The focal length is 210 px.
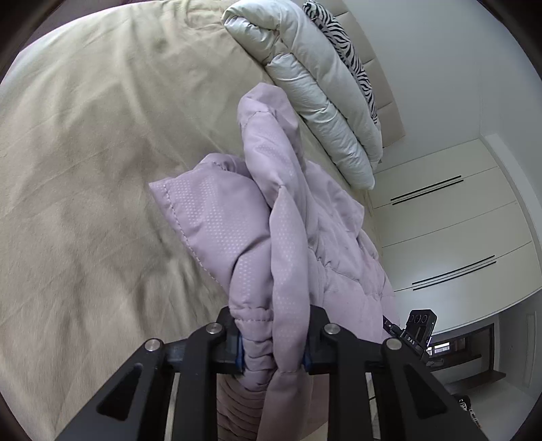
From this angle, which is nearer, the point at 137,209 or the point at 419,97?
the point at 137,209

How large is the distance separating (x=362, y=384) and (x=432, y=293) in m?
2.214

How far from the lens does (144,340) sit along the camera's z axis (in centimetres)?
9.6

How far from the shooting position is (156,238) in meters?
0.126

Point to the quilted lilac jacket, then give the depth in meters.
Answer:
[288,221], 0.103 meters

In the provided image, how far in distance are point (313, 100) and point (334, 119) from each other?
4.62 inches

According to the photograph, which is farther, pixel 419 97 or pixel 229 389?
pixel 419 97

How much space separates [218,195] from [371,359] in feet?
0.355

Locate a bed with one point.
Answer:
[102,170]

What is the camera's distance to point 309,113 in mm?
668

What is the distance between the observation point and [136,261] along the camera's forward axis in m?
0.108

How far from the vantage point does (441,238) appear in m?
1.636

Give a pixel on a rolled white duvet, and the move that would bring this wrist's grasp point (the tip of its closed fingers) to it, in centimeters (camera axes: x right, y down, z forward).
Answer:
(312, 88), offset (14.5, -54.9, 46.1)

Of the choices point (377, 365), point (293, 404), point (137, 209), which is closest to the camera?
point (377, 365)

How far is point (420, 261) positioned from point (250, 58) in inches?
87.10

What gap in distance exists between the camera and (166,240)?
5.27 inches

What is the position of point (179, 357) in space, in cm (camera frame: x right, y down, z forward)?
(-3.6, 4.8, 6.5)

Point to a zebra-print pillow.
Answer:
(342, 44)

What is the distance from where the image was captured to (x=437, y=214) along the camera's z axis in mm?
1747

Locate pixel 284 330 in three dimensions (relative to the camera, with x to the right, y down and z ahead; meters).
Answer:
(0.006, 0.042, 0.083)

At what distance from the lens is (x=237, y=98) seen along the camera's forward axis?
1.064ft
